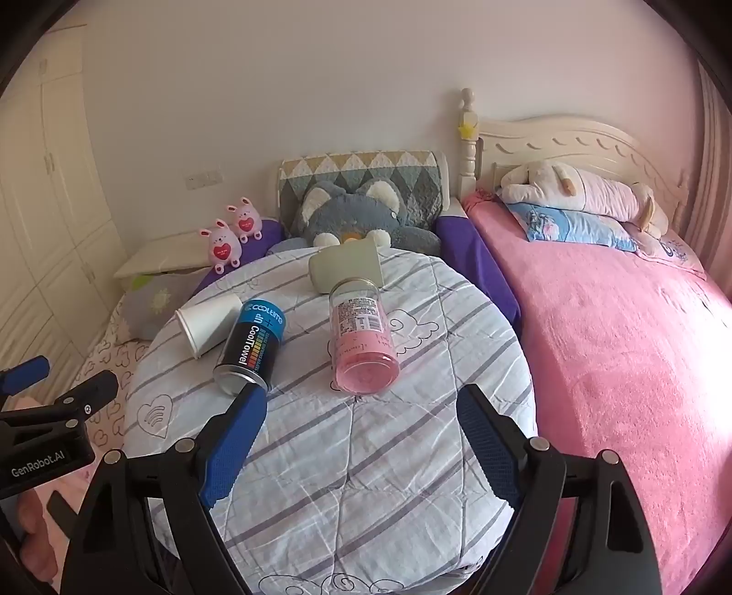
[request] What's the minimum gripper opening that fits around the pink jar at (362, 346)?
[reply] 6.1cm
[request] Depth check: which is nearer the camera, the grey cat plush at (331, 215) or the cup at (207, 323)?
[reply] the cup
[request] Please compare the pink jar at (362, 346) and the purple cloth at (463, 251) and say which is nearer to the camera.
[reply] the pink jar
